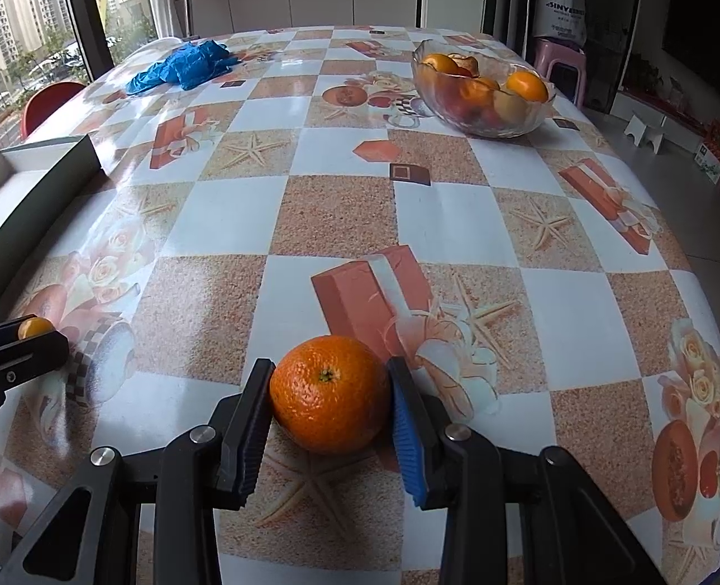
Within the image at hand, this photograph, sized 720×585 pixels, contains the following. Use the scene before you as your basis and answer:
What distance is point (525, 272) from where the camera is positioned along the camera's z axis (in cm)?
16.1

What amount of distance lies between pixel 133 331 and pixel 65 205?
160 mm

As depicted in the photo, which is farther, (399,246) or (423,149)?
(423,149)

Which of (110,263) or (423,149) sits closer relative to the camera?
(110,263)

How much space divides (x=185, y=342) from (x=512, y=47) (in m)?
1.678

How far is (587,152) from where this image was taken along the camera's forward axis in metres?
0.235

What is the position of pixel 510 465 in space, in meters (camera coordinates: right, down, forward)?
(0.038, 0.042, 0.071)

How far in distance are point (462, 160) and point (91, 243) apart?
0.828ft

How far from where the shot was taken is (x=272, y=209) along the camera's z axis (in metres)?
0.181

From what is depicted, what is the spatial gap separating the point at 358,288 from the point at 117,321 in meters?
0.118

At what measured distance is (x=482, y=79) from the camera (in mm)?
229

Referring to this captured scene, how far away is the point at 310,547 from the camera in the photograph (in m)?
0.090

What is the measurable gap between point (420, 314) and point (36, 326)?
0.595 ft

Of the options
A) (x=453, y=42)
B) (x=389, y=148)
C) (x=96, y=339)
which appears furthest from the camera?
(x=453, y=42)

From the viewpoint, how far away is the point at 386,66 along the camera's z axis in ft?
1.100

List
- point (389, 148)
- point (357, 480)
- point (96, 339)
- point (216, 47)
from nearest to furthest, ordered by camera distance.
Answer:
point (357, 480), point (96, 339), point (389, 148), point (216, 47)

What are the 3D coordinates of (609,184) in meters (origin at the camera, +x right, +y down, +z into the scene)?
(0.201, -0.082, 0.209)

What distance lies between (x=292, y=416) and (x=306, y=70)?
36.6cm

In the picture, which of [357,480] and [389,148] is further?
[389,148]

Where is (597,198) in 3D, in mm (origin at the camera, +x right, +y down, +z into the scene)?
(177, -67, 202)

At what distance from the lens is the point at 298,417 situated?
0.092 metres

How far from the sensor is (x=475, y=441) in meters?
0.074

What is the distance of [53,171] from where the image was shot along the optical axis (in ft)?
0.541
